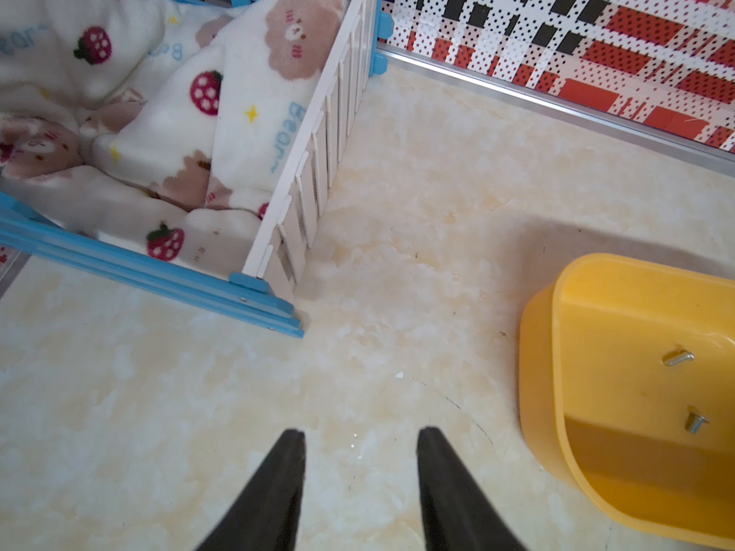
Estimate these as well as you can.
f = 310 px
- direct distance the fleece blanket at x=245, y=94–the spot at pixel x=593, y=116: 15.8 inches
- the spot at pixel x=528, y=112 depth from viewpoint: 14.4 inches
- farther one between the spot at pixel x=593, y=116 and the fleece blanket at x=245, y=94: The spot at pixel x=593, y=116
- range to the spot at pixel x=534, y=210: 12.7 inches
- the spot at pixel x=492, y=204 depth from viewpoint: 12.6 inches
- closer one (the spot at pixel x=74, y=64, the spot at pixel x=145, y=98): The spot at pixel x=74, y=64
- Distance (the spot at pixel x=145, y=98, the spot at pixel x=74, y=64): 2.0 inches
